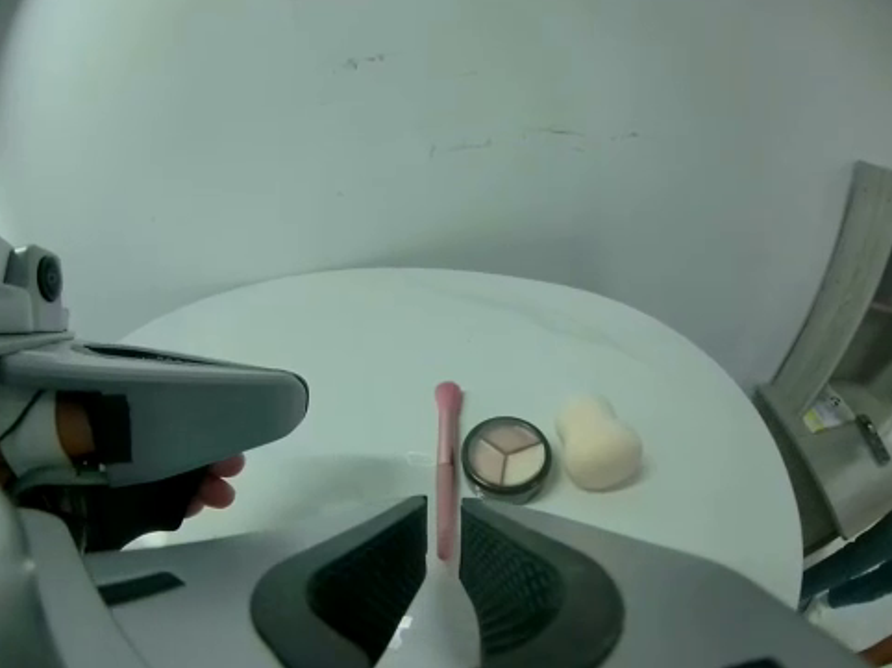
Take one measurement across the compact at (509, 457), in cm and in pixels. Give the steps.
Actual span ≈ 4.8 cm
Edges: (461, 457), (550, 457)
Apparent span = 550 - 461 = 89 px
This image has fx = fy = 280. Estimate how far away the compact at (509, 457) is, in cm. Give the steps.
Distance = focal length · actual span / apparent span = 280 · 4.8 / 89 = 15.1 cm
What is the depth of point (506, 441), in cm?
15.1
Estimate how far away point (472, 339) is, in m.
0.26
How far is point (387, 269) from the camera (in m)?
0.43
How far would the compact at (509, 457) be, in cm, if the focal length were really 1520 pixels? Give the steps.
Distance = focal length · actual span / apparent span = 1520 · 4.8 / 89 = 82.0 cm
